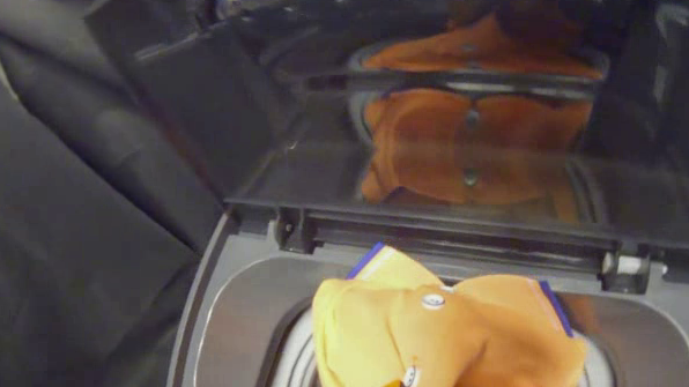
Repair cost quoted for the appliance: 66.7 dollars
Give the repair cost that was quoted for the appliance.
66.7 dollars
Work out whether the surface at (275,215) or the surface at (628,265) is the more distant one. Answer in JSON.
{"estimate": "surface at (275,215)"}
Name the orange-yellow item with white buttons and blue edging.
A piece of clothing
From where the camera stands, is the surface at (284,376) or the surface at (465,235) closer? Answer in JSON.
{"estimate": "surface at (465,235)"}
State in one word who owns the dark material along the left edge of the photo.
Unknown
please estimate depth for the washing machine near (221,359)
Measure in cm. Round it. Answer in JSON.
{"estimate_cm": 24}
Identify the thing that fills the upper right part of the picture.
A glossy black lid
